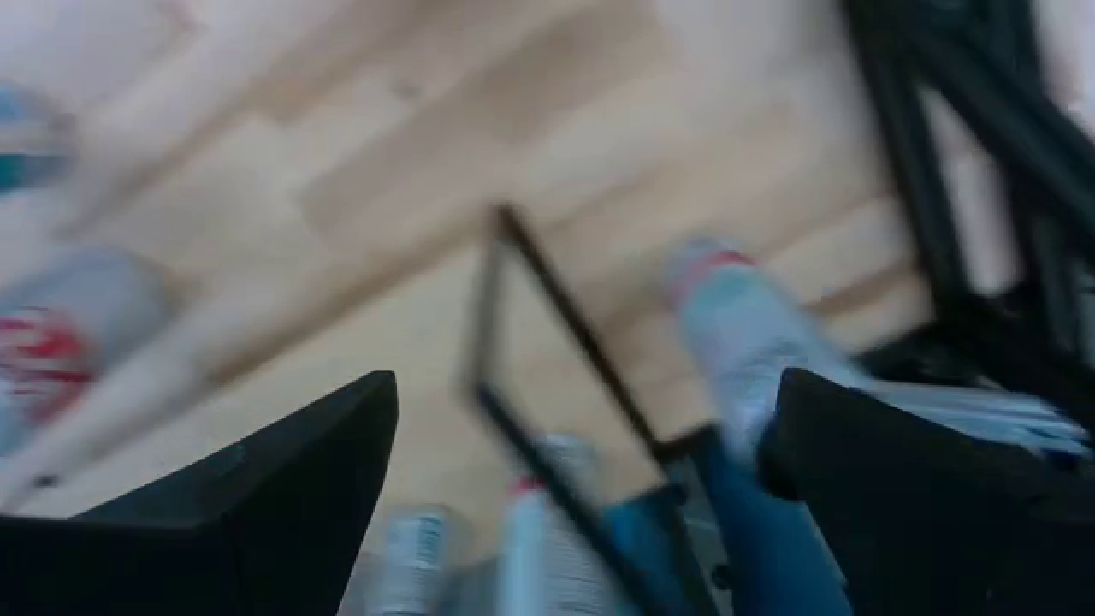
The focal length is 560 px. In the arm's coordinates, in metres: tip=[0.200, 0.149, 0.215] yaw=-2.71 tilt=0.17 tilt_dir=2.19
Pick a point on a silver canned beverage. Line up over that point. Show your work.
Silver canned beverage: at (553, 579)
Going straight down, the gripper lands at: (546, 135)
Offset right in the picture ≈ -0.002 m
Offset up in the picture ≈ -0.167 m
Picture right, in the arm's axes = (cos(yaw), sin(yaw)) = (cos(-2.71), sin(-2.71)) = (-0.908, -0.418)
Picture up, in the arm's axes = (-sin(yaw), cos(yaw)) = (0.418, -0.908)
Move = offset right * picture right + offset up * picture up = -0.002 * (-0.908, -0.418) + (-0.167) * (0.418, -0.908) = (-0.068, 0.152) m
New position = tip + move = (0.200, 0.149) + (-0.068, 0.152) = (0.132, 0.301) m
Distance to move = sqrt((-0.068)^2 + 0.152^2) = 0.167 m
Lined up to begin with (within 0.02 m)? 0.167 >= 0.02, so no
